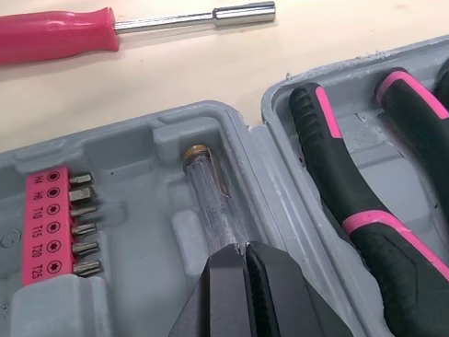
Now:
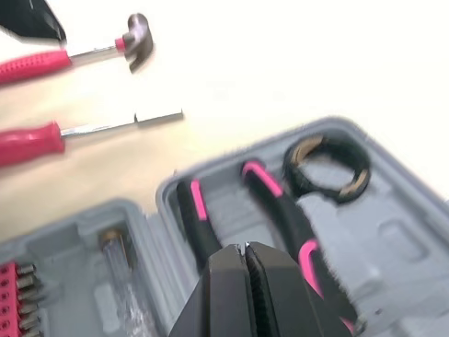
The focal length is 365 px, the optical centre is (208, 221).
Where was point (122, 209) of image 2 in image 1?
[216, 114]
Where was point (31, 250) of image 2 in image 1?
[89, 155]
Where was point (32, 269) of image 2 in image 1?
[89, 179]
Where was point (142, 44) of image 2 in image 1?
out of view
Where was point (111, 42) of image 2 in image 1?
out of view
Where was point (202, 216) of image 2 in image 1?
[335, 135]
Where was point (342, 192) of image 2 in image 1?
out of view
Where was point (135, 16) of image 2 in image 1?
out of view
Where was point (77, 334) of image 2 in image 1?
[149, 272]
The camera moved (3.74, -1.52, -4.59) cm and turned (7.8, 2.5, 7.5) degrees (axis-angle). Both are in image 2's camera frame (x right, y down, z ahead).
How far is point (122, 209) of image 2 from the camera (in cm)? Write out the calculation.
Match in image 1: (216, 114)
Lens distortion: small
Without the rotation = (216, 114) rotated by (-7.8, -2.5, -7.5) degrees = (190, 167)
Disparity in x = 190 − 122 = 68 px
Pixels from centre = 190 − 208 = -18 px
Depth = (focal length × move right − pixels from centre × move ahead) / disparity = (365 × 3.74 − (-18) × (-4.59)) / 68 = (1365.1 − 82.62) / 68 = 1282.48 / 68 = 18.9 cm
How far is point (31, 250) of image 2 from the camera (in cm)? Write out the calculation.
Match in image 1: (89, 155)
Lens distortion: small
Without the rotation = (89, 155) rotated by (-7.8, -2.5, -7.5) degrees = (68, 222)
Disparity in x = 68 − 31 = 37 px
Pixels from centre = 68 − 208 = -140 px
Depth = (focal length × move right − pixels from centre × move ahead) / disparity = (365 × 3.74 − (-140) × (-4.59)) / 37 = (1365.1 − 642.6) / 37 = 722.5 / 37 = 19.5 cm
